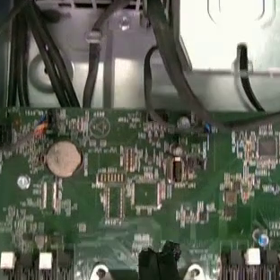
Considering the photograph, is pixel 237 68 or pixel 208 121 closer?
pixel 237 68

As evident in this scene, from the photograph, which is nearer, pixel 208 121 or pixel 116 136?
pixel 208 121

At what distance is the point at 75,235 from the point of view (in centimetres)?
21.4

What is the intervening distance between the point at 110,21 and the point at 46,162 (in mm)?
98

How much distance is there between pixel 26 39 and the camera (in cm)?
22.6

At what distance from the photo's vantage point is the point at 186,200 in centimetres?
21.8

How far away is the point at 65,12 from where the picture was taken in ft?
0.737

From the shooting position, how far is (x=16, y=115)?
0.211 meters

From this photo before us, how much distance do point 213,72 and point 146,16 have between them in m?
0.041

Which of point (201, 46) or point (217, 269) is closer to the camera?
point (201, 46)

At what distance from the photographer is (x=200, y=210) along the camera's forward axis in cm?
21.8

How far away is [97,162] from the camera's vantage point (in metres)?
0.214

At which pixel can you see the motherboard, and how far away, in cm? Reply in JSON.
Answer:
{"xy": [146, 196], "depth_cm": 21.6}

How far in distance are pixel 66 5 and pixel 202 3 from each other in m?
0.110

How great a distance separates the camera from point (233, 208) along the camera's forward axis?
0.720 feet

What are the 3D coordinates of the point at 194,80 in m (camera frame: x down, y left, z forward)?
(-0.039, -0.036, 0.231)

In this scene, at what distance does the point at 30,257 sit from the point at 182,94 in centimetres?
12.1

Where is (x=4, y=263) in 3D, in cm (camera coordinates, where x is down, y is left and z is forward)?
(6.6, 7.3, 19.4)
